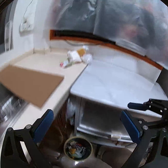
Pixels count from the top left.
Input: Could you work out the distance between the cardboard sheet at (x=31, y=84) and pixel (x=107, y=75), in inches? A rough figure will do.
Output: About 14 in, straight-line.
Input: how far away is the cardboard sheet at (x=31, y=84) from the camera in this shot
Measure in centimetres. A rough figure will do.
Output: Roughly 27 cm from the viewpoint.
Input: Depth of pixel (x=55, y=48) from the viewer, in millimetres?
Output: That's 632 mm.
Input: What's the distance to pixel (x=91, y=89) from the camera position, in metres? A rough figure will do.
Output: Maybe 0.30 m.
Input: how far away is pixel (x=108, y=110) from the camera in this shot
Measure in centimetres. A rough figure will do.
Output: 33 cm.
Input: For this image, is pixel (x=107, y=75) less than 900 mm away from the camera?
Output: Yes.
